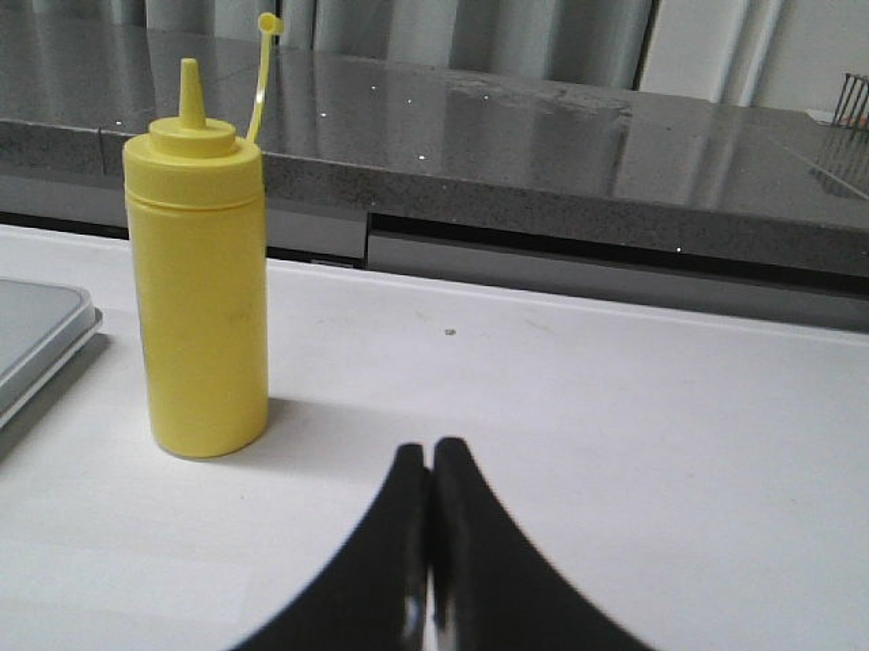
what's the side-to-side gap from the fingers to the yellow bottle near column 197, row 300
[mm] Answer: Left by 114 mm
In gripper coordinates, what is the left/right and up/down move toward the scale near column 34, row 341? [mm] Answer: Left by 228 mm; down by 79 mm
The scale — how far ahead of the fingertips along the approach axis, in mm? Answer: 250 mm
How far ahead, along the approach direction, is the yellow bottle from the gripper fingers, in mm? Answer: 197 mm
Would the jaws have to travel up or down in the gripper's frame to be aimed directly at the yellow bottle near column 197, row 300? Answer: Down
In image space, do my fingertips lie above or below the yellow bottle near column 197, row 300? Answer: Below
